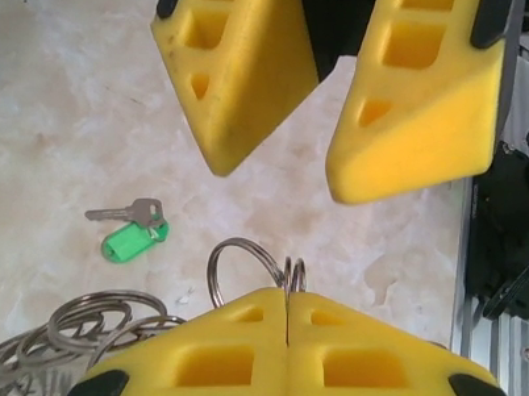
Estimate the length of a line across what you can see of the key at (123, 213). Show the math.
Actual size ~ 5.3 cm
Edge pixels: (84, 213), (162, 213)
Size in pixels = 162 - 84 = 78 px
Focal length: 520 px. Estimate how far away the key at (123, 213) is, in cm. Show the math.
Depth = focal length * actual size / size in pixels = 520 * 5.3 / 78 = 35.3 cm
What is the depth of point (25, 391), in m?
0.286
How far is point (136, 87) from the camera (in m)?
0.434
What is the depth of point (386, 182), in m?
0.101
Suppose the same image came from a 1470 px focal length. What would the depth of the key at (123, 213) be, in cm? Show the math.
Depth = focal length * actual size / size in pixels = 1470 * 5.3 / 78 = 99.9 cm
